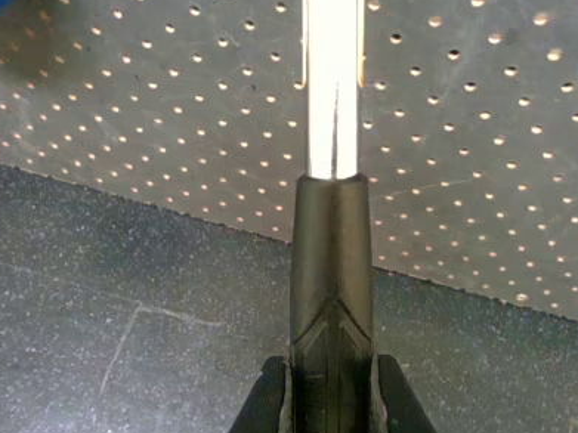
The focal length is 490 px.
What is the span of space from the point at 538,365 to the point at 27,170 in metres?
0.392

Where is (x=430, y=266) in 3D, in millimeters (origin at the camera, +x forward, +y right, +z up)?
(331, 99, -35)

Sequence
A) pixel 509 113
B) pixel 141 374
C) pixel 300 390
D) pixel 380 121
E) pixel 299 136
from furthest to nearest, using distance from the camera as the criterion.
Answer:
1. pixel 141 374
2. pixel 299 136
3. pixel 380 121
4. pixel 509 113
5. pixel 300 390

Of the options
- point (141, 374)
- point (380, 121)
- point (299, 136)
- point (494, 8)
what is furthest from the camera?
point (141, 374)

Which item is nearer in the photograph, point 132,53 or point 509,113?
point 509,113

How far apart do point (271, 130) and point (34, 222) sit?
0.195m

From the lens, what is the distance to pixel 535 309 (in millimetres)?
338

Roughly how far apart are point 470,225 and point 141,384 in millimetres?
226

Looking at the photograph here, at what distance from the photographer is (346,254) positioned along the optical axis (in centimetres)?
8.2

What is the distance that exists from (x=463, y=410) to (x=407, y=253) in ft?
0.359

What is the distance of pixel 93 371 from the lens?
31.2 cm

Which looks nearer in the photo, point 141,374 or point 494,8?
point 494,8

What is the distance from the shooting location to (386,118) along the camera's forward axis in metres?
0.238

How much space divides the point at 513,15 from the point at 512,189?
102 mm

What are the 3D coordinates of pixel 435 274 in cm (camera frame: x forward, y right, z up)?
(33.6, 10.4, -4.1)

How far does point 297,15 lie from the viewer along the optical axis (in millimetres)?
208

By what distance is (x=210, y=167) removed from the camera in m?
0.308

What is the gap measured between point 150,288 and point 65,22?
0.171m

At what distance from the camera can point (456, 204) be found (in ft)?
0.899

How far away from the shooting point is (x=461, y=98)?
217 mm

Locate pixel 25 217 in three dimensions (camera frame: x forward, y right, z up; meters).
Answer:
(0.354, -0.183, -0.001)

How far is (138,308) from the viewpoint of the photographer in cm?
33.0

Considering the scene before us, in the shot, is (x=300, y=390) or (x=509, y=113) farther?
(x=509, y=113)
